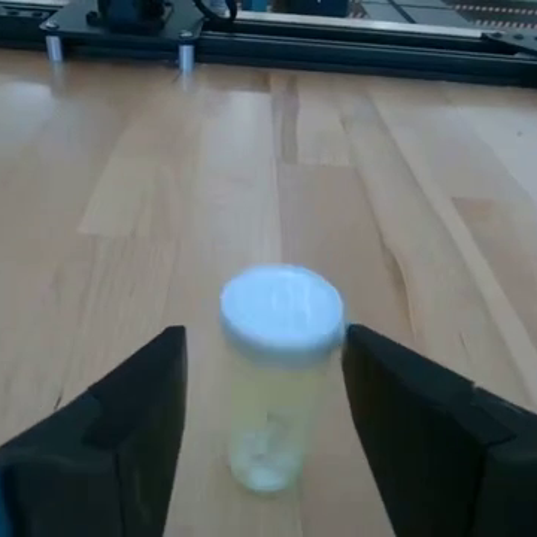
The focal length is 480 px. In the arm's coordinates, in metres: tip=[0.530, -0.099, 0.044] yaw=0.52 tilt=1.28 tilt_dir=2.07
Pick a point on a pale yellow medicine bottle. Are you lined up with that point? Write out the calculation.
Pale yellow medicine bottle: at (275, 372)
Going straight down, the gripper lands at: (274, 345)
Gap right in the picture ≈ 0.000 m
Gap up in the picture ≈ -0.006 m
Picture right, in the arm's axes = (cos(yaw), sin(yaw)) = (cos(0.52), sin(0.52)) = (0.868, 0.497)
Picture up, in the arm's axes = (-sin(yaw), cos(yaw)) = (-0.497, 0.868)
Move = gap right × picture right + gap up × picture up = 0.000 × (0.868, 0.497) + (-0.006) × (-0.497, 0.868) = (0.003, -0.005) m
Goal = tip + move = (0.530, -0.099) + (0.003, -0.005) = (0.533, -0.104) m
Length of the move = √(0.003² + (-0.005)²) = 0.006 m
Lined up (within 0.02 m)? 0.006 < 0.02, so yes
